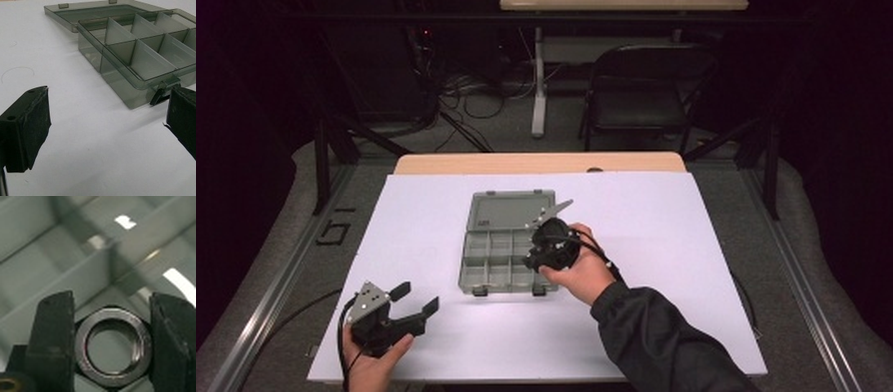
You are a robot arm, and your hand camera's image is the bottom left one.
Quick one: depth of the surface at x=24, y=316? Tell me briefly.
From the lens, the surface at x=24, y=316 is about 16.6 centimetres away.

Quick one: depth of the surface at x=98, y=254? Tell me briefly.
From the lens, the surface at x=98, y=254 is about 17.0 centimetres away.

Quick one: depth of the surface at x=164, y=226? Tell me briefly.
From the lens, the surface at x=164, y=226 is about 19.3 centimetres away.

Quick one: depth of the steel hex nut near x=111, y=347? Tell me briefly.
From the lens, the steel hex nut near x=111, y=347 is about 19.1 centimetres away.

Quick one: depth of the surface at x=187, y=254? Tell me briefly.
From the lens, the surface at x=187, y=254 is about 21.2 centimetres away.

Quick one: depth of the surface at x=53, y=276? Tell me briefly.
From the lens, the surface at x=53, y=276 is about 21.1 centimetres away.

